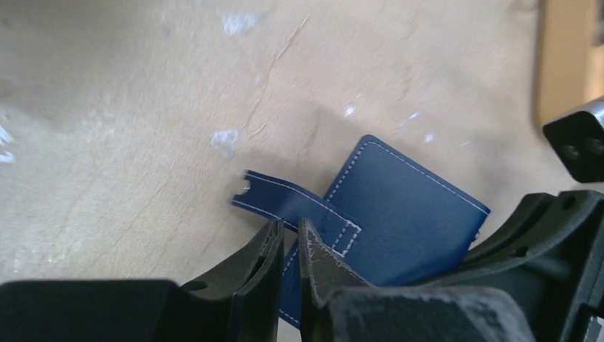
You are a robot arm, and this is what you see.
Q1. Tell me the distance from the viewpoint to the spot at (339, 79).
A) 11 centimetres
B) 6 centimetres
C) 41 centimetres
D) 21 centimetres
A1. D

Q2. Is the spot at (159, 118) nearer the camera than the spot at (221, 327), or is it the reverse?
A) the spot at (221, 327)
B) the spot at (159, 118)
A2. A

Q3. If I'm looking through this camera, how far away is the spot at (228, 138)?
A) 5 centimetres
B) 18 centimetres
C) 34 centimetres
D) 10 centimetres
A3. B

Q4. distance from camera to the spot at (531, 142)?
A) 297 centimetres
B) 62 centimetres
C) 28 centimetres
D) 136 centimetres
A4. C

